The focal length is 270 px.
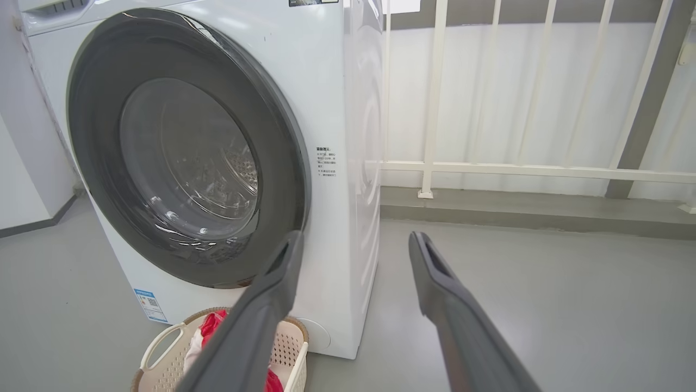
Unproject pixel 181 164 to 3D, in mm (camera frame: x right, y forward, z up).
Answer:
(-348, 566, 64)

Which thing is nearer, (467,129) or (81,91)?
(81,91)

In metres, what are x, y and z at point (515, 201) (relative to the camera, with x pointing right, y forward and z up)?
(0.798, 1.251, -0.031)

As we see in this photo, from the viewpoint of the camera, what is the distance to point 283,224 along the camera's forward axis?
17.04 inches

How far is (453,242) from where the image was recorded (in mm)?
1080

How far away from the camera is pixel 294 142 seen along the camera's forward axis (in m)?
0.379

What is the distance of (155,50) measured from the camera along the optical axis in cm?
38.0

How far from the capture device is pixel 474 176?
1.307 metres

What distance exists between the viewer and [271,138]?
38.0 cm

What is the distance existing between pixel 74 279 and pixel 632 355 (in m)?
1.702

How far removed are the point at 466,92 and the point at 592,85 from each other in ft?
1.568

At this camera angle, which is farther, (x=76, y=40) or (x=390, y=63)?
(x=390, y=63)

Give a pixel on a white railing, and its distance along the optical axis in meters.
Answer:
(517, 171), 1.135 meters

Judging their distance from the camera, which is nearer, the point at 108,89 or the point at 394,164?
the point at 108,89

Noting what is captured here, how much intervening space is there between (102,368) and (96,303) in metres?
0.315

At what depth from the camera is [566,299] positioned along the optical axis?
2.461ft

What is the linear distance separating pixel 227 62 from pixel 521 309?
2.939 feet

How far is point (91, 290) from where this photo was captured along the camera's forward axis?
0.889 m
